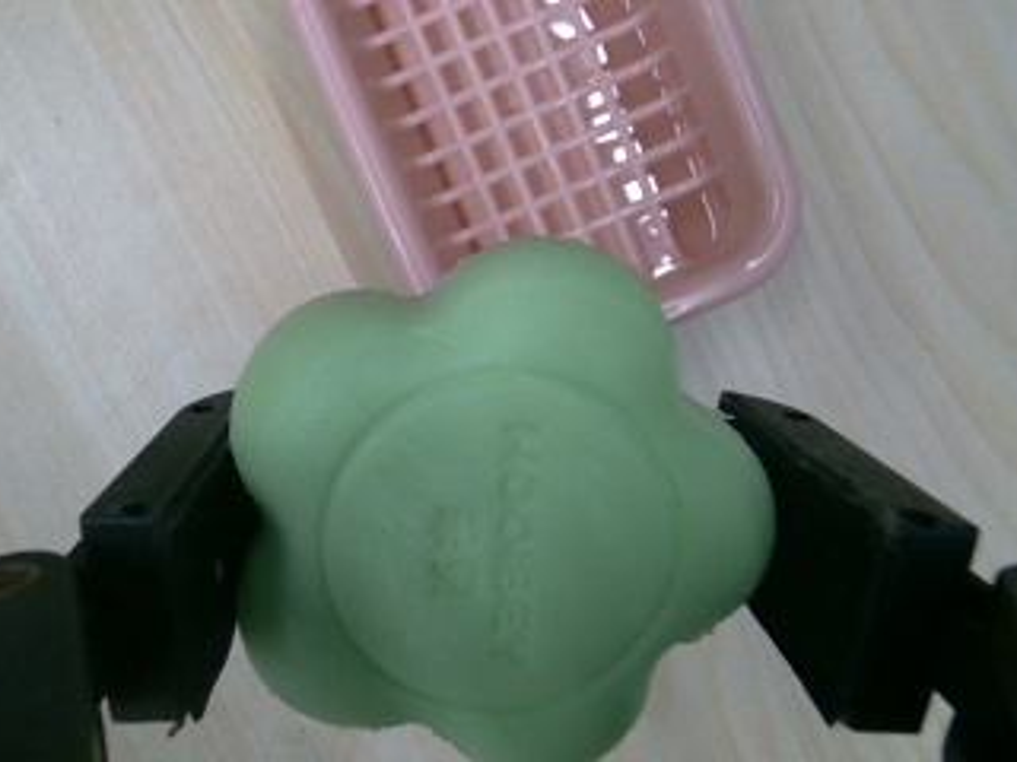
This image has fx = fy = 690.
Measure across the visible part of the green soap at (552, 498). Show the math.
Real size ≈ 5.0 cm
Edge pixels: (264, 511), (766, 490)
Size in pixels = √((766 - 264)² + (511 - 490)²) = 502 px
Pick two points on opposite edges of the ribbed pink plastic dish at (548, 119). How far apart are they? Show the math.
Real size ≈ 8.9 cm
Edge pixels: (354, 160), (789, 160)
Size in pixels = 789 - 354 = 435 px
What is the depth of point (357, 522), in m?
0.06
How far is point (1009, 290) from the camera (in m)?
0.18
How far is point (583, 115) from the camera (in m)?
0.16
